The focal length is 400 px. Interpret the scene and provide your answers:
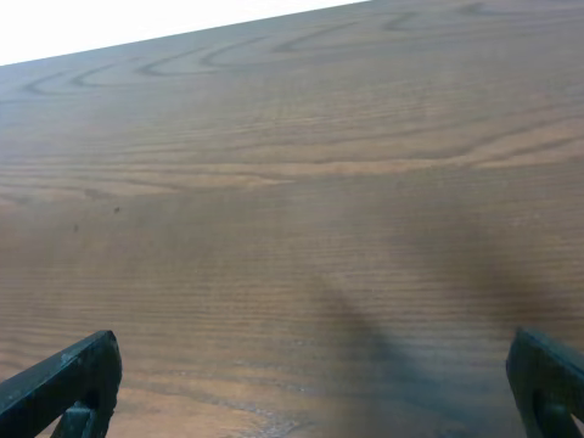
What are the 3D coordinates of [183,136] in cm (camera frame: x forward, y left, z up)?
(41.2, 11.2, 8.5)

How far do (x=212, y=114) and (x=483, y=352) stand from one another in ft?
1.128

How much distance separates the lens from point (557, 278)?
0.726 feet

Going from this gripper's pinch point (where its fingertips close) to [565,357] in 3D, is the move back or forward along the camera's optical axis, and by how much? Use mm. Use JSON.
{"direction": "back", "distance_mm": 20}

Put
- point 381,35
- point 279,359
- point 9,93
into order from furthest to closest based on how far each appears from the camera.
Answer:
1. point 9,93
2. point 381,35
3. point 279,359

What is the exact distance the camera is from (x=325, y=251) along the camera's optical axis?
27.4 cm

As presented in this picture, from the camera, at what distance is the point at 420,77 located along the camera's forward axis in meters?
0.385

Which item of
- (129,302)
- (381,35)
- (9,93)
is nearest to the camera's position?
(129,302)

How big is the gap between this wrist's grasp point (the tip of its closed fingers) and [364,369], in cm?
13.5

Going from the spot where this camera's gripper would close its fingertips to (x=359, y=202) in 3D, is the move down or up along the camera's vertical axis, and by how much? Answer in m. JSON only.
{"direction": "up", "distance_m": 0.047}

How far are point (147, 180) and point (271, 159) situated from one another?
12.1 cm

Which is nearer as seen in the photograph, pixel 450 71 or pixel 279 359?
pixel 279 359

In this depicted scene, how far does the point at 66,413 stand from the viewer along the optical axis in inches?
3.44

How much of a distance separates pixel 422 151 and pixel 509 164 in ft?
0.213

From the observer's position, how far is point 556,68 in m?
0.345

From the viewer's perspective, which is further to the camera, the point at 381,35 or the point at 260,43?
the point at 260,43

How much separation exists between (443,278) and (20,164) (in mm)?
462

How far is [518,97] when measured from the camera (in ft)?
1.087

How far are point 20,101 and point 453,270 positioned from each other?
0.620 meters

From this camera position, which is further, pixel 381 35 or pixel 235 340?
pixel 381 35

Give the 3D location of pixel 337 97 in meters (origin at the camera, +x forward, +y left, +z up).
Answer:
(0.394, -0.046, 0.122)

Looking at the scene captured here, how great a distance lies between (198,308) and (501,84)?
322mm

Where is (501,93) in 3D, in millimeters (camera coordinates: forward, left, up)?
(340, -187, 112)

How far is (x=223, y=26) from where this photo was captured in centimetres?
58.5

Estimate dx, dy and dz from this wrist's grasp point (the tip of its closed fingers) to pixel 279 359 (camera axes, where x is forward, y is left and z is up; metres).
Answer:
(0.137, 0.012, -0.048)

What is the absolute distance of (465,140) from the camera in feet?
1.025

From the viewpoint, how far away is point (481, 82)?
358 millimetres
